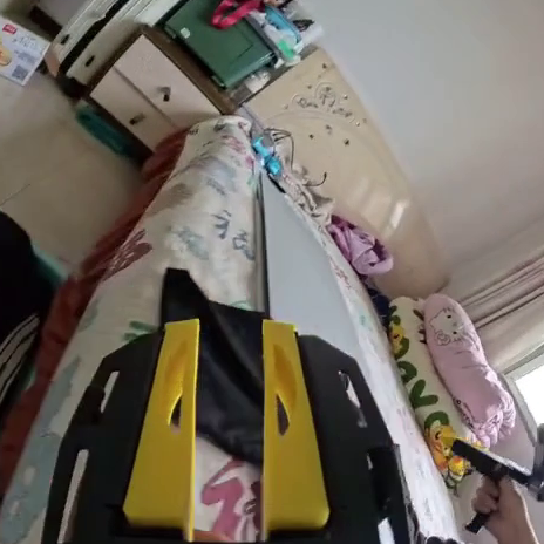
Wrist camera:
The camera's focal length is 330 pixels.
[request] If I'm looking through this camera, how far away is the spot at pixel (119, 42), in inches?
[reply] 42.7 in
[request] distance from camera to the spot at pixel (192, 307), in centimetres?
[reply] 31.3 cm
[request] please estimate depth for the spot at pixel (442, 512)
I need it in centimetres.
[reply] 85.6 cm
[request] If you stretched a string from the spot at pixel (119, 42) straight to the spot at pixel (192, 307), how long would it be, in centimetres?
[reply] 135.5 cm
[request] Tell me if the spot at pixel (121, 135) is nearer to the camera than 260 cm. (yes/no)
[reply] yes
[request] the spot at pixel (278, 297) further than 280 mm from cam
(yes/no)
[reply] yes
